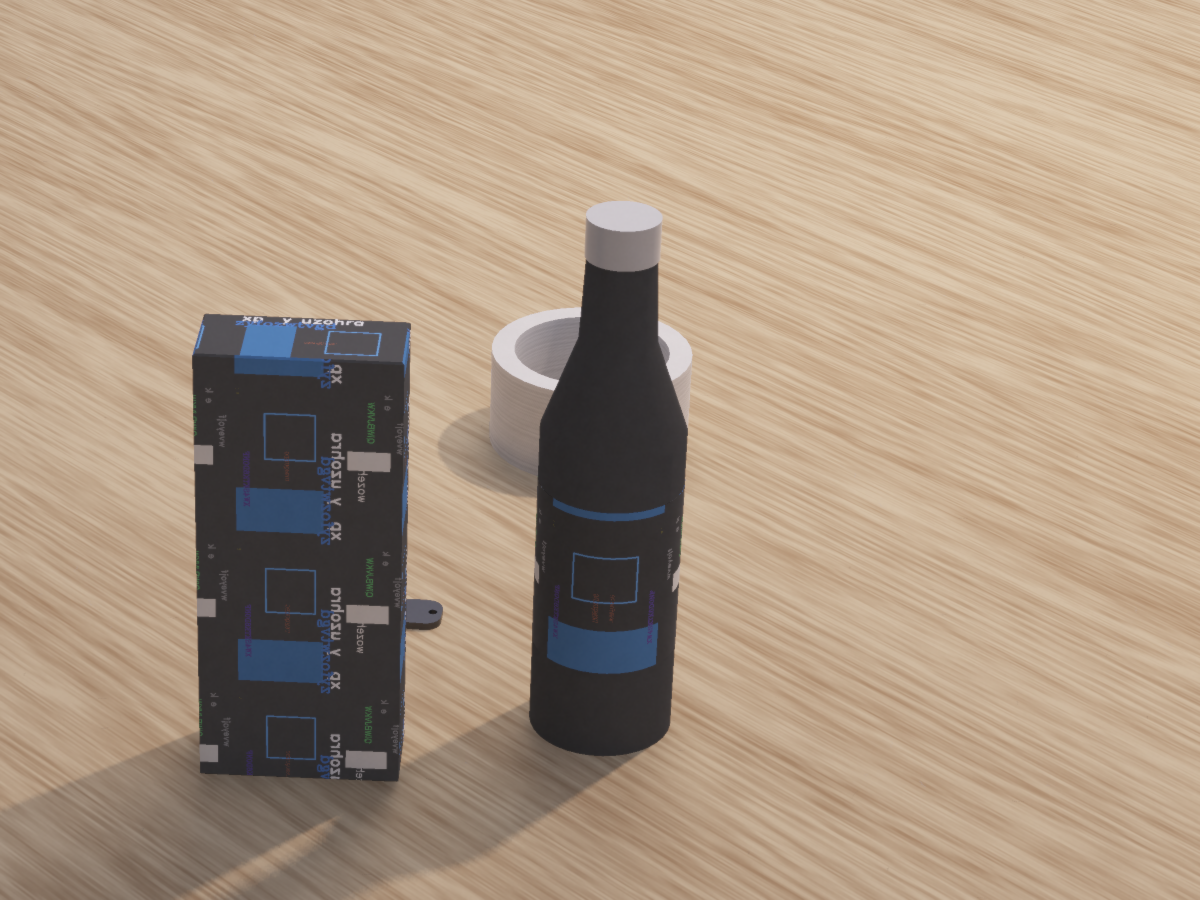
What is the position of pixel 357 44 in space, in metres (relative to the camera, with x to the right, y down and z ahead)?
(-0.155, -0.260, 2.060)

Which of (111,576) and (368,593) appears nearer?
(368,593)

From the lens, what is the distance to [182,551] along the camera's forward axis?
1.472 meters

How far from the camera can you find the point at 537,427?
1.539m

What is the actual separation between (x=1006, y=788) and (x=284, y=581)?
0.310 meters

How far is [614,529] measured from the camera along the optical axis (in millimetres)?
1284

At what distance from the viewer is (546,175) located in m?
1.882

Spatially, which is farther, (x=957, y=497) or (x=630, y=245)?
(x=957, y=497)

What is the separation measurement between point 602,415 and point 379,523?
0.321ft

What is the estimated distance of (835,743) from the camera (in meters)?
1.351

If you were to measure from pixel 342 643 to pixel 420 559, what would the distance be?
0.646 ft

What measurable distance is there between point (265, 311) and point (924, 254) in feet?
1.230

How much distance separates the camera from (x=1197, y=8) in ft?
7.178

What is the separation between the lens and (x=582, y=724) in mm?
1329

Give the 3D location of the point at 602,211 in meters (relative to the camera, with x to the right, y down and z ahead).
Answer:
(0.001, -0.093, 1.257)

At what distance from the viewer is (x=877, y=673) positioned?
1402 millimetres

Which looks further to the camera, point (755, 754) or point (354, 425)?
point (755, 754)
